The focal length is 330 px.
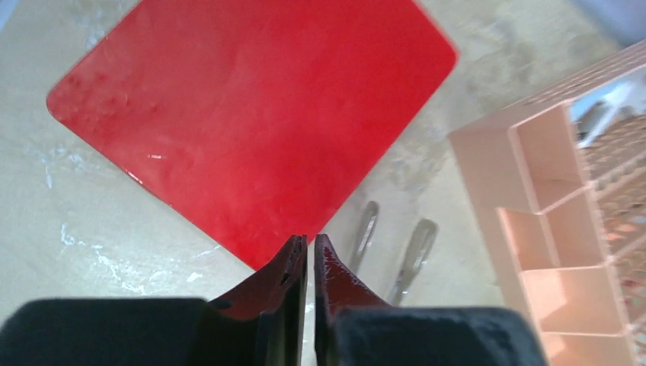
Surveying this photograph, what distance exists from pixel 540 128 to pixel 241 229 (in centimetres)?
29.1

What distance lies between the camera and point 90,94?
0.211 m

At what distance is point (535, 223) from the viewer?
1.080ft

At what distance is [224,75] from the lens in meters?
0.232

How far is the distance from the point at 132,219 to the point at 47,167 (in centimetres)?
7.6

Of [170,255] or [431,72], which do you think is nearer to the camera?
[431,72]

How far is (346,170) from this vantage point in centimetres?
25.9

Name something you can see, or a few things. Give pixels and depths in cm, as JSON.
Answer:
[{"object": "red box", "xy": [251, 107], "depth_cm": 23.8}]

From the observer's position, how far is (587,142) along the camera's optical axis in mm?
361

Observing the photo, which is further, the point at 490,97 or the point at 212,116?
the point at 490,97

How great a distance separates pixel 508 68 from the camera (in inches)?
14.52

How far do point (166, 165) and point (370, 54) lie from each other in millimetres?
173

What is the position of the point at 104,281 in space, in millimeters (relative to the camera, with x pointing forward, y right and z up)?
(283, -195, -83)

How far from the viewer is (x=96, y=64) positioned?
0.211 meters

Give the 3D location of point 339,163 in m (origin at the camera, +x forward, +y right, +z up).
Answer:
(0.257, 0.009, 0.018)

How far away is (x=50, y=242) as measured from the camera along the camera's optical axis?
0.886 ft

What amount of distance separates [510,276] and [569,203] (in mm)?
99

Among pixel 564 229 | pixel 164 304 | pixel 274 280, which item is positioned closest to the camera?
pixel 164 304
